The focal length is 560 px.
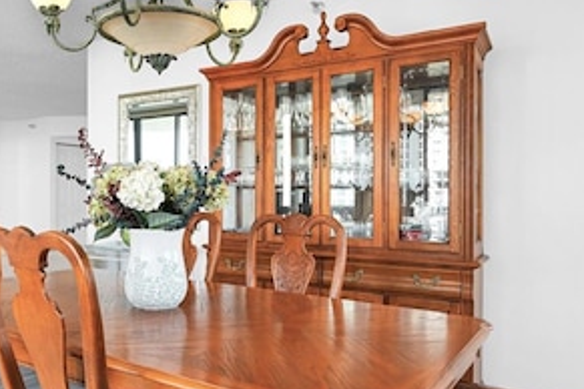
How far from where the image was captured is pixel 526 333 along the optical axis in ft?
10.8

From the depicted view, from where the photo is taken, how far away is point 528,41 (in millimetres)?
3282

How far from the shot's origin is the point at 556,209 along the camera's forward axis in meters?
3.25

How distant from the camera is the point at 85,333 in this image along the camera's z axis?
1017 mm

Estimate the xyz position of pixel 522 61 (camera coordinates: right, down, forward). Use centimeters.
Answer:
(113, -69, 330)

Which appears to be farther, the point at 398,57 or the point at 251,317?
the point at 398,57

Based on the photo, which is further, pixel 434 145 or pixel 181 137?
pixel 181 137

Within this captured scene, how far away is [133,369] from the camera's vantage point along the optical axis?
1160 millimetres

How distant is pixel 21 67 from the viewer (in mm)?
5208

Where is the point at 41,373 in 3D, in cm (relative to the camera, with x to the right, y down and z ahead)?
(-54, 39, 112)

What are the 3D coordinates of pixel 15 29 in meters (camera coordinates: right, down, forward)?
(-2.16, -1.31, 4.06)

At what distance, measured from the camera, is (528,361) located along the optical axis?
330 centimetres

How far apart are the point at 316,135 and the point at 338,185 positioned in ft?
0.99

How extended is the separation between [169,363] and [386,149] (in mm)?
2141

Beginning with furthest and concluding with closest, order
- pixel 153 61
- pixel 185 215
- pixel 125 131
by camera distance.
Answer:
pixel 125 131 → pixel 153 61 → pixel 185 215

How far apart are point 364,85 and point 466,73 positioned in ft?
1.61

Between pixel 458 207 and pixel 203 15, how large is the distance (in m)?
1.66

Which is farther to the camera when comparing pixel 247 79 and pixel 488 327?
pixel 247 79

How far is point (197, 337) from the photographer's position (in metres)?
1.42

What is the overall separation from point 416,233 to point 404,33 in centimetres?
121

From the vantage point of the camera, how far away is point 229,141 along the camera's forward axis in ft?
11.6

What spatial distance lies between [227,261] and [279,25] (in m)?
1.61

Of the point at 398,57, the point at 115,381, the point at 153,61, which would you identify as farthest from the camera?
the point at 398,57
